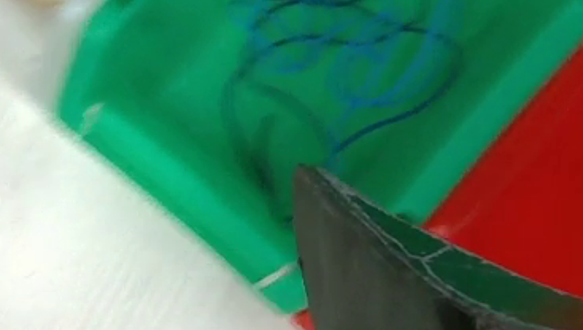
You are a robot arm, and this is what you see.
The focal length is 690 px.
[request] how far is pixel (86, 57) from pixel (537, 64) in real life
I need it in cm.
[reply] about 14.0 centimetres
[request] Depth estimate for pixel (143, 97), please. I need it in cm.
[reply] about 28.1 centimetres
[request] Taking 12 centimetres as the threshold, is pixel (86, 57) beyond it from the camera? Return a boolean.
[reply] true
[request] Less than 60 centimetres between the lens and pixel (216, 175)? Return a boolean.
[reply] true
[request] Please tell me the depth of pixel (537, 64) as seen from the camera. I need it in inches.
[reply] about 8.7 inches
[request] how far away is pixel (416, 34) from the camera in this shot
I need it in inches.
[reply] about 11.4 inches
